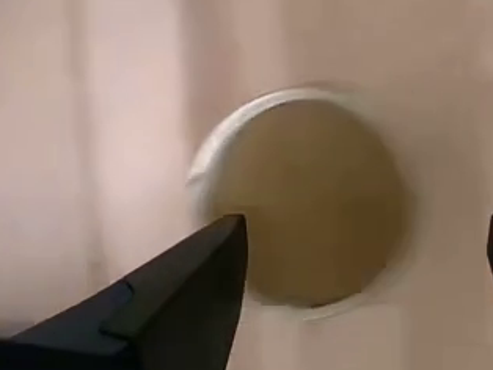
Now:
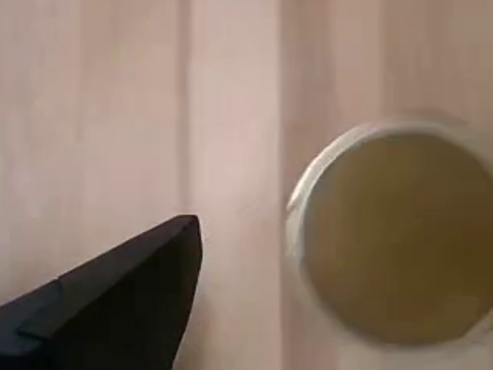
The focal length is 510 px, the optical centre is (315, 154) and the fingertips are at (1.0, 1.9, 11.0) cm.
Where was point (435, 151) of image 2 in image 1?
[331, 118]
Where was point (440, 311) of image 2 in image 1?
[345, 269]
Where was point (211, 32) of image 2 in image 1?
[103, 12]
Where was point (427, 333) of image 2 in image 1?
[335, 290]
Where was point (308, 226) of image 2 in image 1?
[214, 196]
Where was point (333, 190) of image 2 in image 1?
[236, 160]
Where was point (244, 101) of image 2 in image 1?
[143, 78]
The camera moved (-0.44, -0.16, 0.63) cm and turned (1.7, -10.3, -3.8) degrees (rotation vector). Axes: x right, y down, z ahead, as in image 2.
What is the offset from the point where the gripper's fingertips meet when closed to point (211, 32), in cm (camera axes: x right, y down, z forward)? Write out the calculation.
Same point in image 1: (103, 12)
Lens distortion: small
Corrected for the turn = (103, 12) rotated by (-1.7, 10.3, 3.8) degrees = (214, 25)
Parallax in y = 25 - 32 = -7 px, too small to triangulate
Depth by eye ≈ 23.3 cm
Right of the camera = (x - centre x) · depth / focal length = (211 - 315) · 23.3 / 510 = -4.8 cm
Down from the camera = (y - centre y) · depth / focal length = (32 - 154) · 23.3 / 510 = -5.6 cm
Offset = (right, down, depth) - fingertips = (-4.8, -5.6, 23.3) - (1.0, 1.9, 11.0) = (-5.8, -7.5, 12.3) cm
Would closing now pinch that exact spot? no
